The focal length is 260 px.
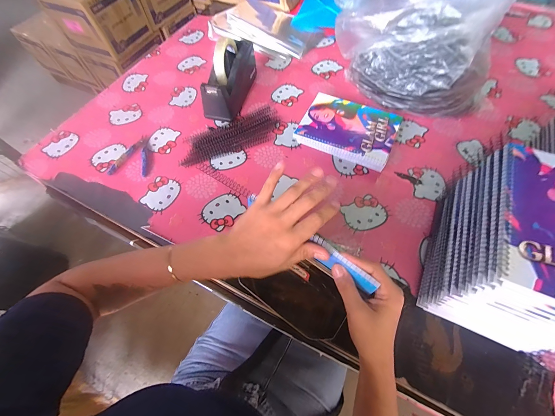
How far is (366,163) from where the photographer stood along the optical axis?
20.94 inches

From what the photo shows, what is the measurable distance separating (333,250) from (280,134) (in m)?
0.387

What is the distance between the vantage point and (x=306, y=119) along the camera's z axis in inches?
22.96

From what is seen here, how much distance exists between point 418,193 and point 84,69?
8.129 feet

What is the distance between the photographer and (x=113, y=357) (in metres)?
1.226

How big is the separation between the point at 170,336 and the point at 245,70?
1241 mm

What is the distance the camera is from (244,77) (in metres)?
0.652

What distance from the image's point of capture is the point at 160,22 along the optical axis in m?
1.835

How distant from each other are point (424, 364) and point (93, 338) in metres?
1.384

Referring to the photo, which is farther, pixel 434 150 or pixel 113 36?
pixel 113 36

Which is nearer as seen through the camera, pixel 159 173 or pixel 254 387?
pixel 254 387

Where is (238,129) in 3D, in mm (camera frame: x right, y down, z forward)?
(-94, -190, 628)

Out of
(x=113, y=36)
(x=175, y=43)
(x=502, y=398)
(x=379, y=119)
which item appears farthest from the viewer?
(x=113, y=36)

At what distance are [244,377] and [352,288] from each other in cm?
30.0

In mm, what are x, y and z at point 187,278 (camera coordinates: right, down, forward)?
(-113, 90, 330)

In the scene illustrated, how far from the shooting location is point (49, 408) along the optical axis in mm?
204

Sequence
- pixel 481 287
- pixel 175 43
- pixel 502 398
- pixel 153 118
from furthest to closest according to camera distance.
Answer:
1. pixel 175 43
2. pixel 153 118
3. pixel 502 398
4. pixel 481 287

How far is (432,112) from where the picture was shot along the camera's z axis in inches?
23.99

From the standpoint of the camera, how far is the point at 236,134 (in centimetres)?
61.9

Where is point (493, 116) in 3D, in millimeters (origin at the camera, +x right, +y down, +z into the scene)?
(522, -221, 629)

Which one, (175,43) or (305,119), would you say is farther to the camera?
(175,43)

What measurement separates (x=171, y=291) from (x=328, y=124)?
116.2 centimetres

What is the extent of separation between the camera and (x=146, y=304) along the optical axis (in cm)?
130.2
